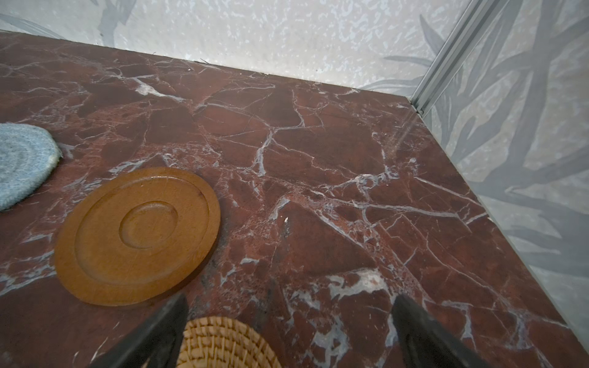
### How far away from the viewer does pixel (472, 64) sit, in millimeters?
358 millimeters

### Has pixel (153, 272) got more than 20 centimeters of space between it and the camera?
No

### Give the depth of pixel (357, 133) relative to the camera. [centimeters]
30.2 centimeters

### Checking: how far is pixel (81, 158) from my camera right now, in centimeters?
19.7 centimeters

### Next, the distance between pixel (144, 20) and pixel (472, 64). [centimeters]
56.0 centimeters

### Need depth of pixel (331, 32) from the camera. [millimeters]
368 millimeters

